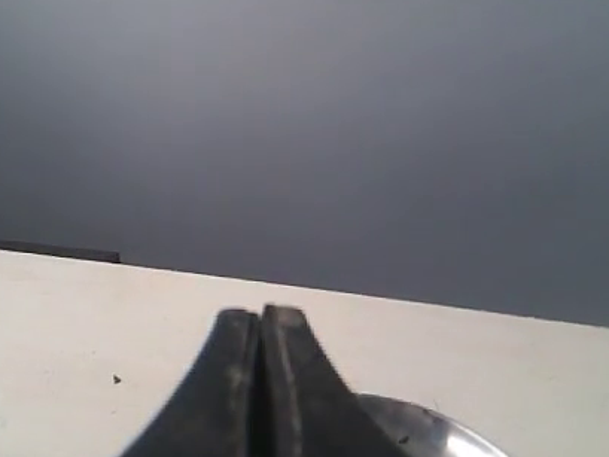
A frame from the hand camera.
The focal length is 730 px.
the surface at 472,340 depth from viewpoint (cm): 64
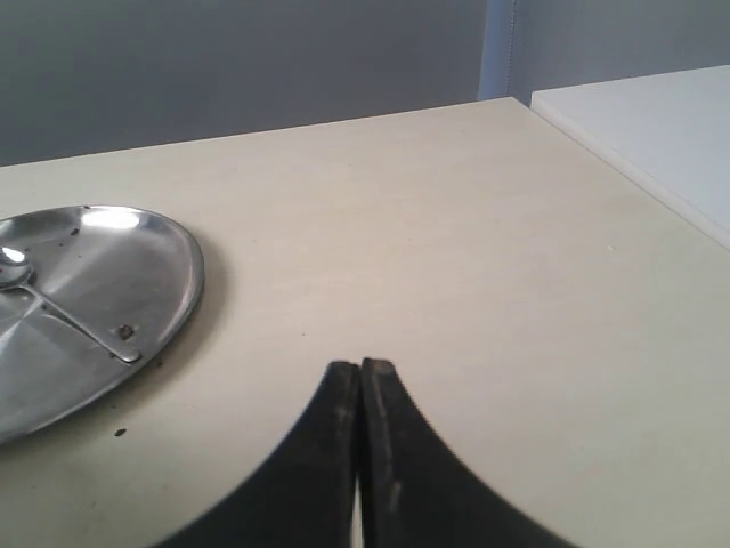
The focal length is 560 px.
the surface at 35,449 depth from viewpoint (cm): 32
